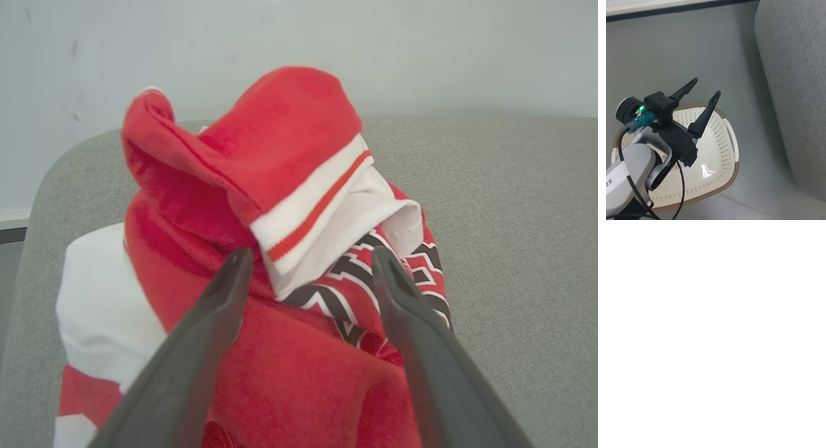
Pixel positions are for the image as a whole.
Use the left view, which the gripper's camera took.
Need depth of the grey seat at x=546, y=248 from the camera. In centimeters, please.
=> I'd estimate 20.1 cm.
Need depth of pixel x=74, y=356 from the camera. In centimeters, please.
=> I'd estimate 10.7 cm.
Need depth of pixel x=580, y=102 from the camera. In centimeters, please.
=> I'd estimate 50.0 cm.
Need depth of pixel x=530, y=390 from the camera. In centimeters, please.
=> I'd estimate 14.6 cm.
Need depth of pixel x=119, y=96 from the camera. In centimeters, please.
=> I'd estimate 41.4 cm.
